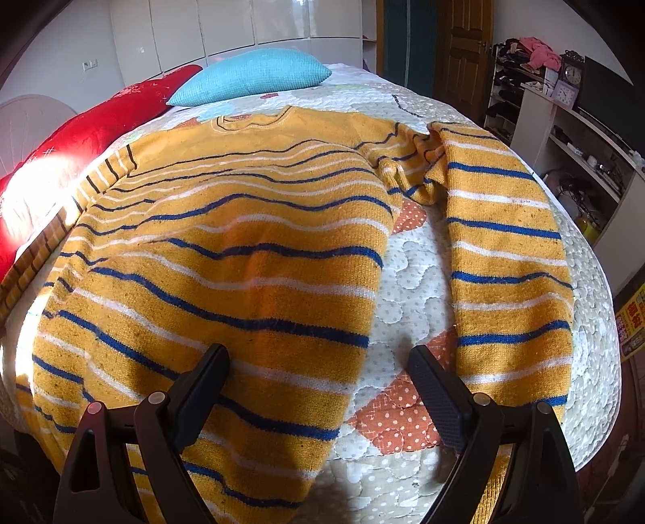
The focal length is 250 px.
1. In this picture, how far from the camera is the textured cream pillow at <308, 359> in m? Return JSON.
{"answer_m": null}
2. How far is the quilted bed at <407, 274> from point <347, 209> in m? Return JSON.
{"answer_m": 0.06}
